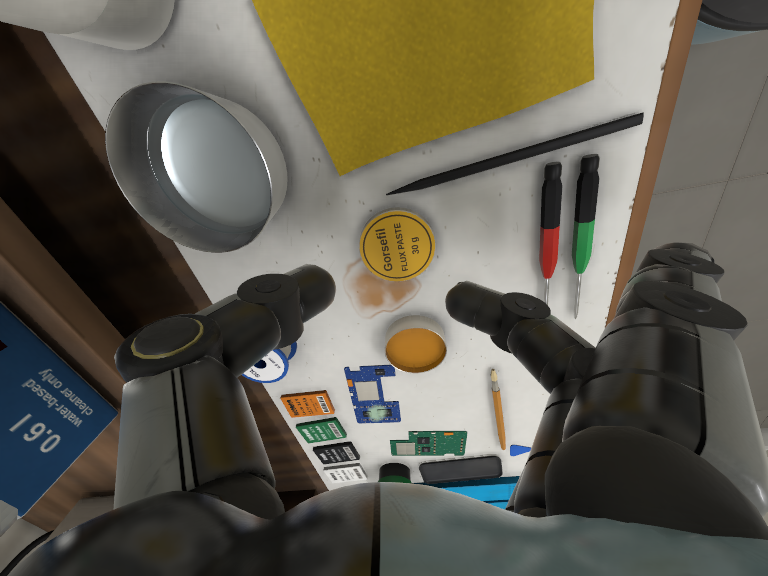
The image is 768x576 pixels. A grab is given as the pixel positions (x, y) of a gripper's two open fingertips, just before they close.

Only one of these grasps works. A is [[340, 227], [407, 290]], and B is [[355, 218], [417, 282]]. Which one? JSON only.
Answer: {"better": "B", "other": "slips"}

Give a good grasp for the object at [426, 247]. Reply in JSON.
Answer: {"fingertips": [[346, 245], [449, 243]]}

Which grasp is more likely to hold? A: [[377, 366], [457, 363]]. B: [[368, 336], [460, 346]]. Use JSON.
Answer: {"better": "B", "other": "slips"}

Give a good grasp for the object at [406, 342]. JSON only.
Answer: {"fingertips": [[372, 344], [458, 338]]}

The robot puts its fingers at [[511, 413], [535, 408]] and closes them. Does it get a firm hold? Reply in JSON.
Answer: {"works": false, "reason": "misses"}

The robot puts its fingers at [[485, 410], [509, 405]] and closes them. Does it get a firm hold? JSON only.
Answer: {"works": true}

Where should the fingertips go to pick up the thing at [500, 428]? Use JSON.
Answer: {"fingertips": [[483, 412], [511, 408]]}

